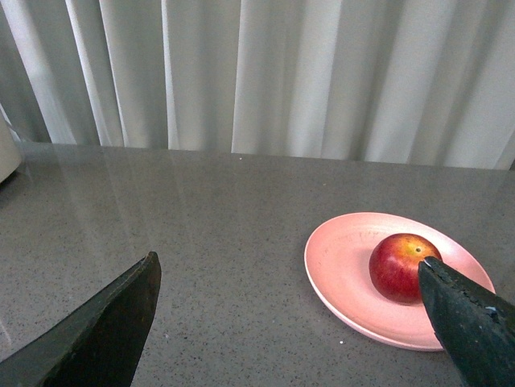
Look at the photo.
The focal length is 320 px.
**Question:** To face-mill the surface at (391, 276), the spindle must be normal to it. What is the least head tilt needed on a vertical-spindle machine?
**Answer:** 73 degrees.

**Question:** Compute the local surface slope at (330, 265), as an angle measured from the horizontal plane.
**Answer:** 9 degrees.

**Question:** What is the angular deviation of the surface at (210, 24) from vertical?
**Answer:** 4 degrees.

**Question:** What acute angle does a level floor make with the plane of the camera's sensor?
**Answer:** 59 degrees.

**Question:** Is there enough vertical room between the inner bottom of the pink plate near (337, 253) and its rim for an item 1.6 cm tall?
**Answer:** Yes.

